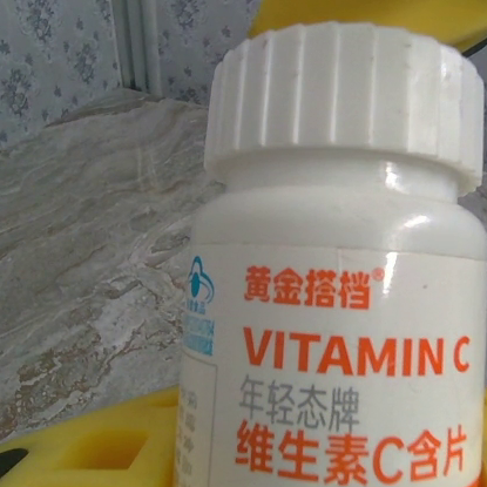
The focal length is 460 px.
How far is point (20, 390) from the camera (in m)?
0.260
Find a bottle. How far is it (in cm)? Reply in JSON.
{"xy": [332, 387], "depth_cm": 4.8}
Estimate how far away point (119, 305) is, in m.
0.319
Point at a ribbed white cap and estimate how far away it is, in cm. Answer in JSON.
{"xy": [358, 86], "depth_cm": 5.2}
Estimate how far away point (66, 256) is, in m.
0.349
